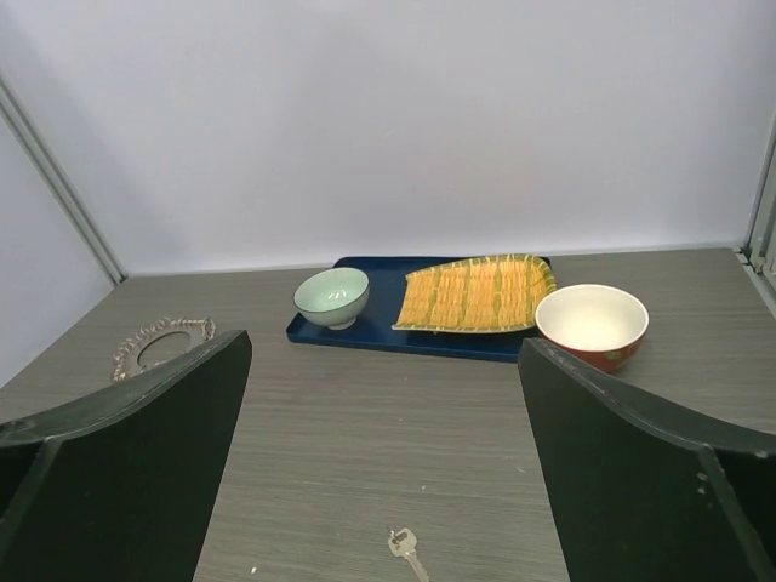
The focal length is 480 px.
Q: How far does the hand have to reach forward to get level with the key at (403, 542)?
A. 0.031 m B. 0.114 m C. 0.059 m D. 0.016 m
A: D
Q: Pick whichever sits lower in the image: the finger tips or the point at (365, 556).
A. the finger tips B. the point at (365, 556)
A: B
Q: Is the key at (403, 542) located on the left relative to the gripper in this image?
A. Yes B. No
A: B
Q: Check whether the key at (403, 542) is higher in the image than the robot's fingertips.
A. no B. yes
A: A
